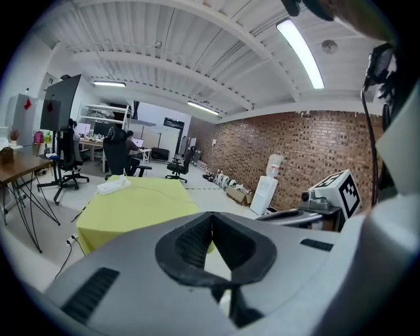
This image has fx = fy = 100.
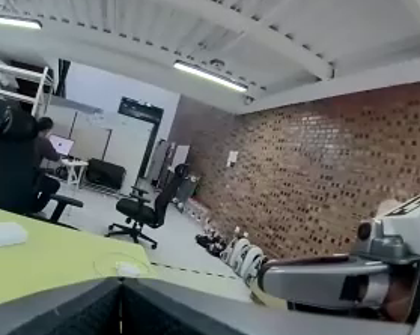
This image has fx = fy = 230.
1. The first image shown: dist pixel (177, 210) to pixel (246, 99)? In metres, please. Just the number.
3.45
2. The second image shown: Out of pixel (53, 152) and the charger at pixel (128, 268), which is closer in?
charger at pixel (128, 268)
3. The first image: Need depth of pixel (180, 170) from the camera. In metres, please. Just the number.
2.53
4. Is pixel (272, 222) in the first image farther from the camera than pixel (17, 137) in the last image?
No
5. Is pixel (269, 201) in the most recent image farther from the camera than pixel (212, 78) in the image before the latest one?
Yes
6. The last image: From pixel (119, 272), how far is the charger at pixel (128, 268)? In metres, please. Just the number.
0.05
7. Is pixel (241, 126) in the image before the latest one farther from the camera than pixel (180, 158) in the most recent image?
No
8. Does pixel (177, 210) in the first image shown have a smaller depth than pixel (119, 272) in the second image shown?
Yes
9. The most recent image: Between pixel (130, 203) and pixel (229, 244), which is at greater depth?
pixel (229, 244)
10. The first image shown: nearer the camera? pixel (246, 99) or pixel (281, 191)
pixel (281, 191)
